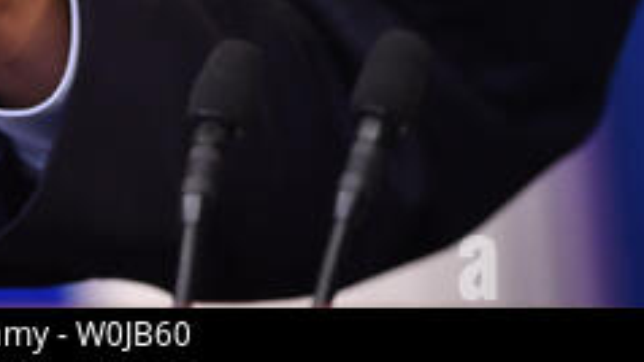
In this image, the depth of the microphone windscreen located at <393, 76> is roughly 654 mm.
The camera's distance to the microphone located at <374, 136> comes out to 647 mm.
The camera's distance to the point at <63, 4> comes out to 779 mm.
Going straight from the point at <323, 87> to the microphone windscreen located at <393, 76> covers 179 mm.
Measured point to point, the microphone located at <374, 136> and the point at <87, 74> are 154 mm apart.
The range from the camera to the point at <323, 87> is 832 mm.
Relative to the camera, the point at <499, 117> sits at a depth of 886 mm.
A string stretched from the point at <499, 117> to the point at <63, 4> would measure 244 mm.
